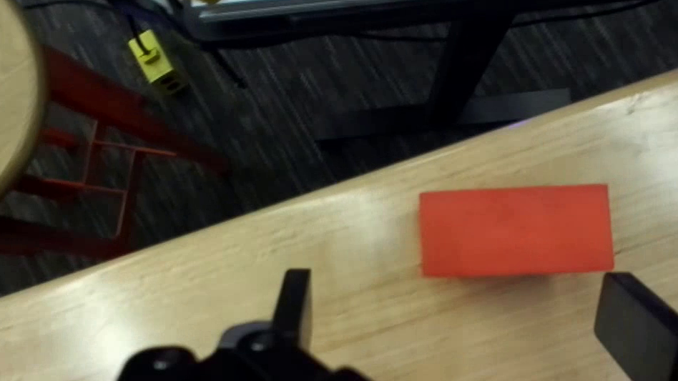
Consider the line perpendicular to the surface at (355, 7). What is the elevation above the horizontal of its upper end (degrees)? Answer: 9
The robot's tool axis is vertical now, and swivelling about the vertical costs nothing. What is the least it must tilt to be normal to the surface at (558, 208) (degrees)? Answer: 3
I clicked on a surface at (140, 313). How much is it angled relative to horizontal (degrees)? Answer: 0
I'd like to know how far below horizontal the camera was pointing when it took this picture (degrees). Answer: 79
